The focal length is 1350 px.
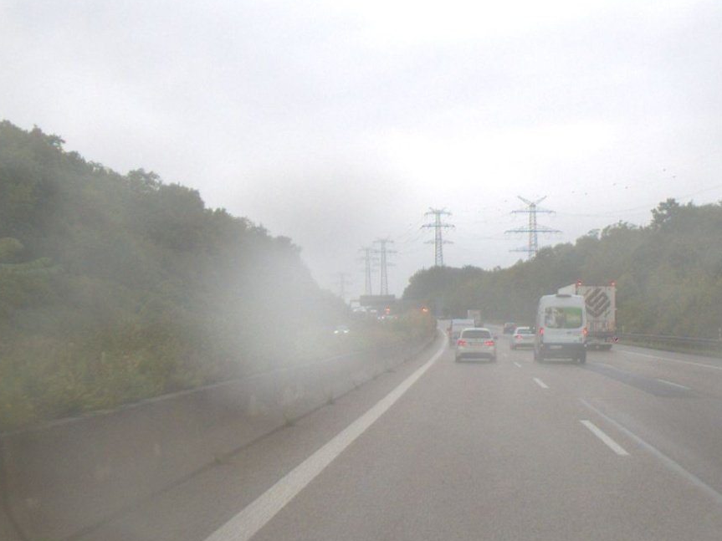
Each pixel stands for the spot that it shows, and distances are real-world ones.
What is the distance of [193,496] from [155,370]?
2.38m

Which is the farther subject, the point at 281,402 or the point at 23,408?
the point at 281,402

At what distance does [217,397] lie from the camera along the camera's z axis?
620 inches

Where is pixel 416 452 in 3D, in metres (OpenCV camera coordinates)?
(0.67, 2.10, 16.31)

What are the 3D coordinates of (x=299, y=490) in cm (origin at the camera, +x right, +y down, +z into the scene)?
(-57, 196, 1273)

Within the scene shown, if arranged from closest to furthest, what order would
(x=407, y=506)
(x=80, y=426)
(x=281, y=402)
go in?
(x=80, y=426)
(x=407, y=506)
(x=281, y=402)

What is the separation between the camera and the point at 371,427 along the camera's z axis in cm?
2106

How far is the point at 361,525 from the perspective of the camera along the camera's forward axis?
10.5m

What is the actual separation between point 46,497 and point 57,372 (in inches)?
146

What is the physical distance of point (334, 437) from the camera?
1869 cm

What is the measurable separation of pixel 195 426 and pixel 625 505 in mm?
5221

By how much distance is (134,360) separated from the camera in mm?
13981

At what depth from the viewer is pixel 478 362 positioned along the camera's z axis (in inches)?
2164

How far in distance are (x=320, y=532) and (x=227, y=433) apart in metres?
6.23

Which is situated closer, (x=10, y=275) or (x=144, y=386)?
(x=144, y=386)

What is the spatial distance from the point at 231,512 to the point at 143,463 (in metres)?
1.14

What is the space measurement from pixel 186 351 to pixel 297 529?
636 cm

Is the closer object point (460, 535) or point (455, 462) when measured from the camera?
point (460, 535)

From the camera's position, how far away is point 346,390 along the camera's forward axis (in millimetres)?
30133

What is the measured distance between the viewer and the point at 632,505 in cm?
1179

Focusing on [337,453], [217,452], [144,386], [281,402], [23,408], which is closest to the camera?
[23,408]

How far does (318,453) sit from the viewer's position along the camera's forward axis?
54.0 ft

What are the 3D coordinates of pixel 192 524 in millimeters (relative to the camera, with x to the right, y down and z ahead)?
(-1301, 1879, 10590)
